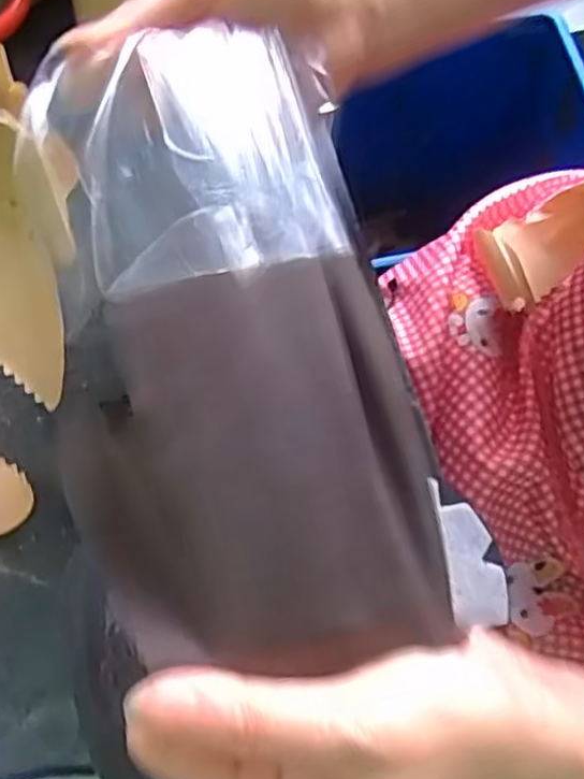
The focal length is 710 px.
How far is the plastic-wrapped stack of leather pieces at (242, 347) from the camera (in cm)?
22.9
